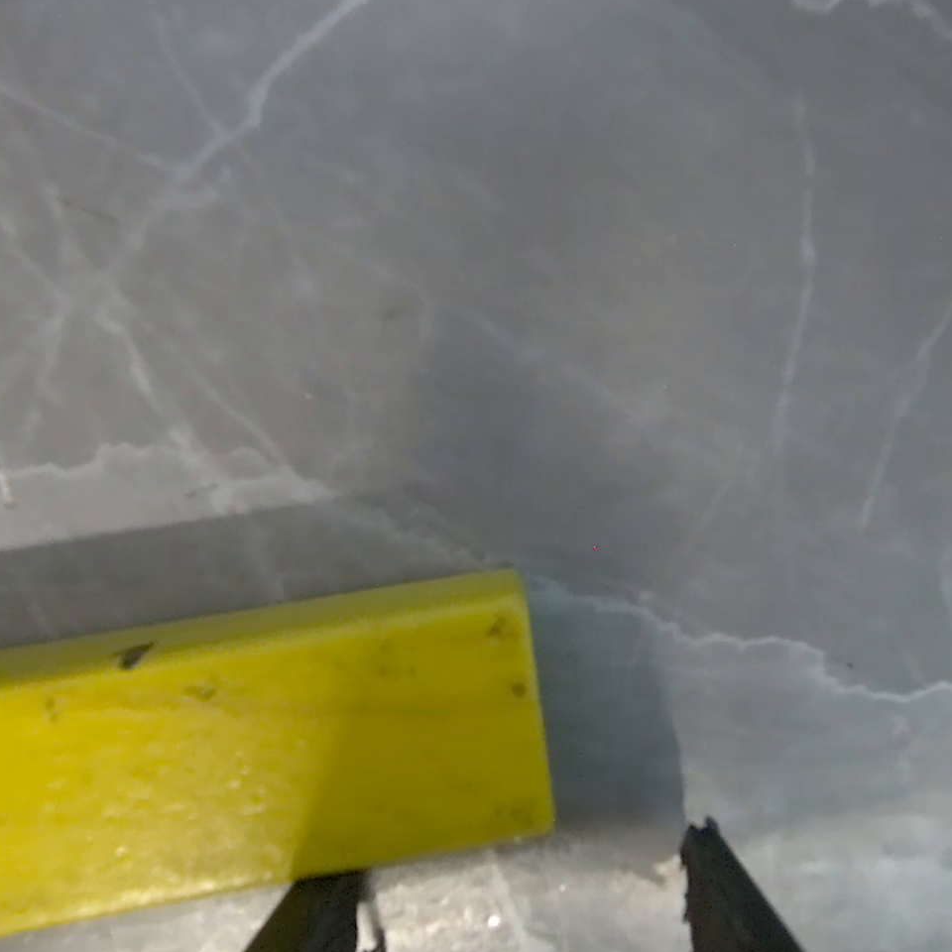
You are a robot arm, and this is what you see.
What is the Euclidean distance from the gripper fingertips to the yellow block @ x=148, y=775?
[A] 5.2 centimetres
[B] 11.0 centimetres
A

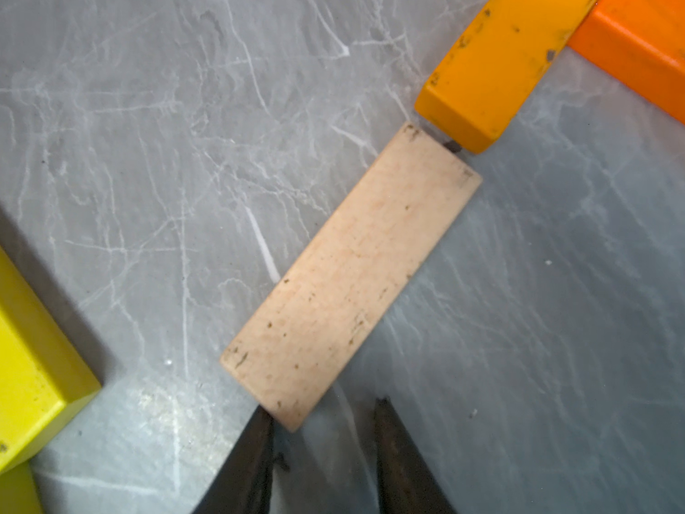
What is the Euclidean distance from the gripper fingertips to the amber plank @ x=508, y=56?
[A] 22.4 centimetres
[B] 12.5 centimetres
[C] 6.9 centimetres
B

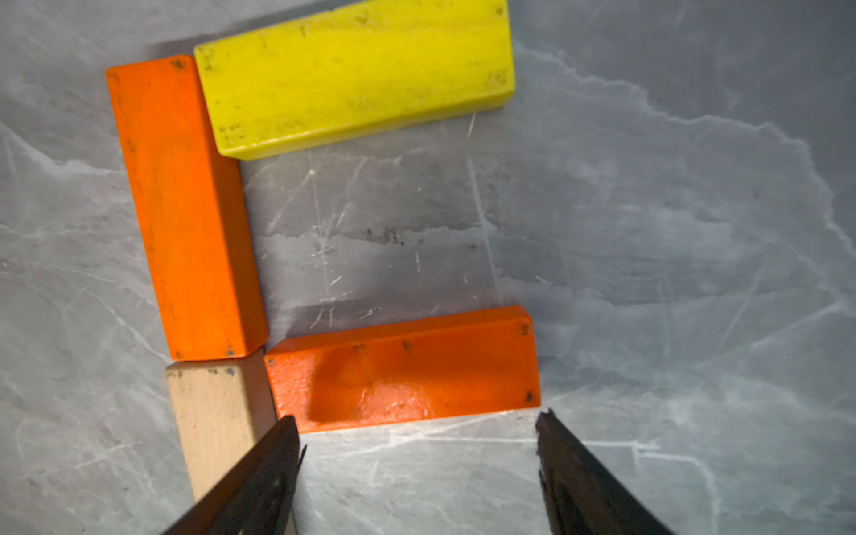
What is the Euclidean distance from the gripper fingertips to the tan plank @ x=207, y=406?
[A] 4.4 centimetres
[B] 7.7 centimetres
B

